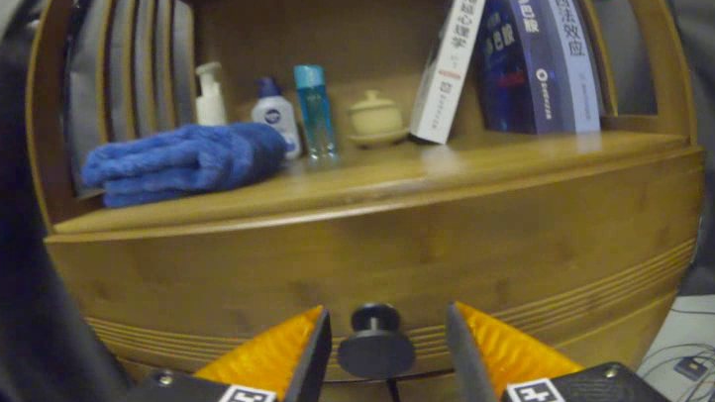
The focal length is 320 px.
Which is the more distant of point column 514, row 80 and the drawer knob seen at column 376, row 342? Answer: point column 514, row 80
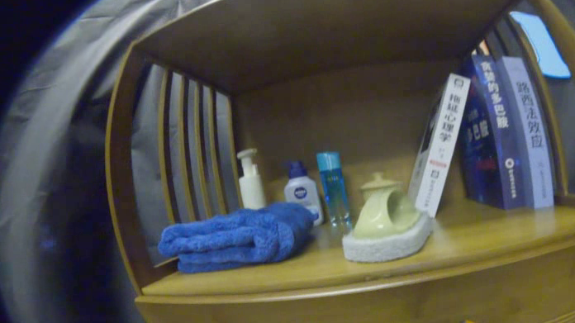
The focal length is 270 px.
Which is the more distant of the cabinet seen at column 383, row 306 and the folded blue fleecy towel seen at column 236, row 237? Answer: the folded blue fleecy towel
